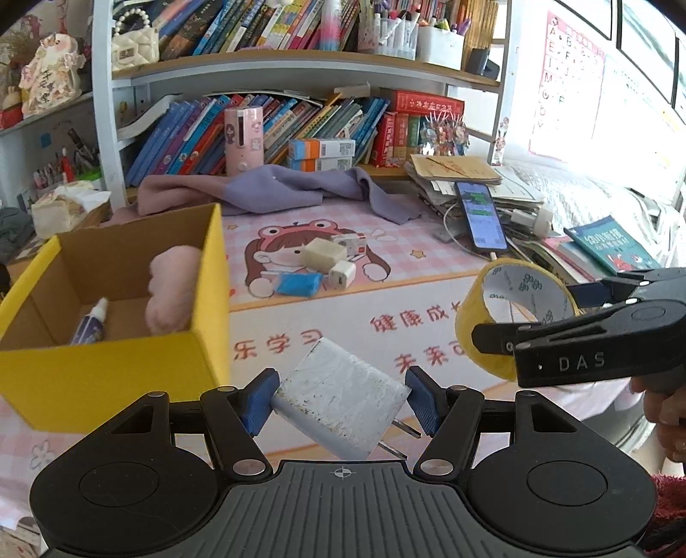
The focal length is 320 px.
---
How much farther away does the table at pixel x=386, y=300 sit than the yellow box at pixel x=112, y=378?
The table at pixel x=386, y=300 sits 23.0 cm further back.
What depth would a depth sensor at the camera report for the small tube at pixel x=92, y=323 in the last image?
28.8 cm.
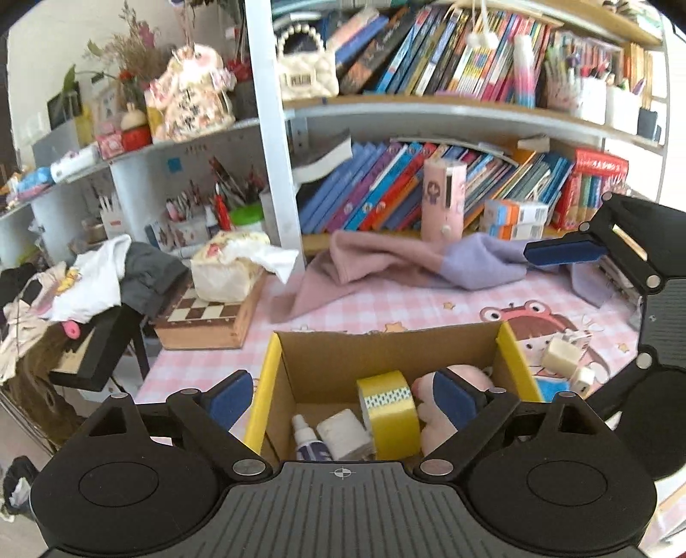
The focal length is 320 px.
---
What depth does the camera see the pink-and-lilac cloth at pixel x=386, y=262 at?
That's 54.6 cm.
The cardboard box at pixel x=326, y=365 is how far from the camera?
I'd estimate 33.4 cm.
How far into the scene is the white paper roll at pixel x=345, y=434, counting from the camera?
31.0 cm or so.
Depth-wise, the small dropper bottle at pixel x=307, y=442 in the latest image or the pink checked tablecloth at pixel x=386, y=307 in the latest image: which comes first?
The small dropper bottle is closest.
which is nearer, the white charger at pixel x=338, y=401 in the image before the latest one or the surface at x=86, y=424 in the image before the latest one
The white charger at pixel x=338, y=401 in the image before the latest one is the nearer one.
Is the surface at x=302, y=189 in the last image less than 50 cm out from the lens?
nope
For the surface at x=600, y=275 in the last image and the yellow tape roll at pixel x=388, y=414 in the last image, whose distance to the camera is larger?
Looks like the surface at x=600, y=275 in the last image.
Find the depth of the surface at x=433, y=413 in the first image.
Maybe 10.0 cm.
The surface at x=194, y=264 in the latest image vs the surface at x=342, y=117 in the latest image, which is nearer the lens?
The surface at x=194, y=264 in the latest image.
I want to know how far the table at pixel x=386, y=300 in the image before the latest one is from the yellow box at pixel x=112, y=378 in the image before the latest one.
32.4 cm or so.
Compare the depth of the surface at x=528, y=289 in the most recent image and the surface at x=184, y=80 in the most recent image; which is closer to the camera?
The surface at x=184, y=80 in the most recent image, it seems.
